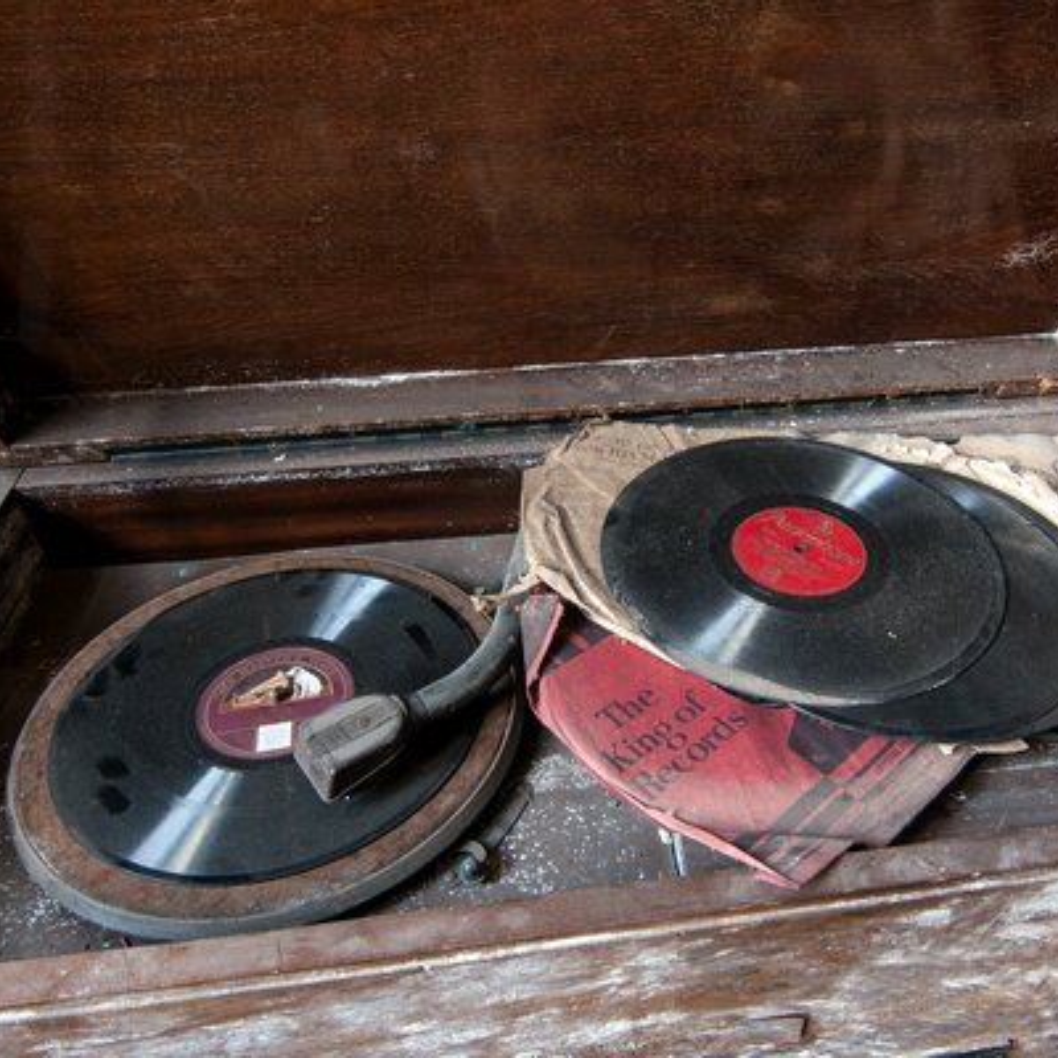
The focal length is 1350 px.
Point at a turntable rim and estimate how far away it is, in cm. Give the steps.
Position in the image: (271, 895)
Edge pixels: (17, 847), (519, 731)
Span in pixels = √((519 − 17)² + (847 − 731)²) = 515 px
True span ≈ 27.5 cm
Distance from the camera = focal length × true span / span in pixels = 1350 × 27.5 / 515 = 72.1 cm
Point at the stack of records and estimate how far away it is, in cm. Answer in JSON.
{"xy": [860, 593], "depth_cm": 82.7}
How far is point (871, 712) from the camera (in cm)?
75.7
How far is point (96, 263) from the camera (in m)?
0.85
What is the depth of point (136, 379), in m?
0.94
